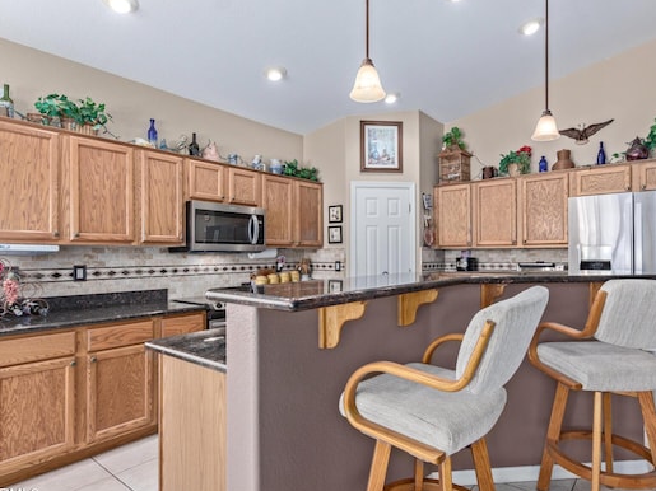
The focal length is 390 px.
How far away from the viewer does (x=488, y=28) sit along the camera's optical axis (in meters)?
3.35

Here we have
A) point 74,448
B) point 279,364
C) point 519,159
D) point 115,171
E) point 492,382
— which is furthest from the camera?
point 519,159

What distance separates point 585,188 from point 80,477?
15.6 feet

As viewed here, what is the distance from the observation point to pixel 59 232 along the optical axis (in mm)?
2837

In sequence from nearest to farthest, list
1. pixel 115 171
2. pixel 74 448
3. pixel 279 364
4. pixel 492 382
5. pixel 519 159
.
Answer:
pixel 492 382
pixel 279 364
pixel 74 448
pixel 115 171
pixel 519 159

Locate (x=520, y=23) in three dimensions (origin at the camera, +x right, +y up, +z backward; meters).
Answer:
(1.66, 1.92, -3.29)

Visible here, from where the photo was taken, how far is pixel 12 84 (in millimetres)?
2962

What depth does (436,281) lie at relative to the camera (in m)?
1.64

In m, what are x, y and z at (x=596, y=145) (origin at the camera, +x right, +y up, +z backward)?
(2.91, 1.08, -4.06)

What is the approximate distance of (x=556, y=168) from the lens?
4119 mm

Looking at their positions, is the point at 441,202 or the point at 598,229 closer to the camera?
the point at 598,229

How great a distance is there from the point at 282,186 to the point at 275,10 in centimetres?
186

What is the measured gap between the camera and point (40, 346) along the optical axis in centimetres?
248

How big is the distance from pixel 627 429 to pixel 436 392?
162cm

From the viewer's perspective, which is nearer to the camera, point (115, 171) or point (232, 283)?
point (115, 171)

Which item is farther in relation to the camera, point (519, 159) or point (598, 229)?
point (519, 159)

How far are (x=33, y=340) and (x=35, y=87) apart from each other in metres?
1.87

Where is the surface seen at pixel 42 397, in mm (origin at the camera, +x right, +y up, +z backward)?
(-1698, -913, -2487)

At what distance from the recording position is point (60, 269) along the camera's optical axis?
3139 mm

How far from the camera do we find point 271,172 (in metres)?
4.48

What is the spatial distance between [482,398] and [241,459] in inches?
32.2

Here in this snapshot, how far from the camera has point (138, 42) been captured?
312 centimetres

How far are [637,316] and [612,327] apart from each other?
10cm
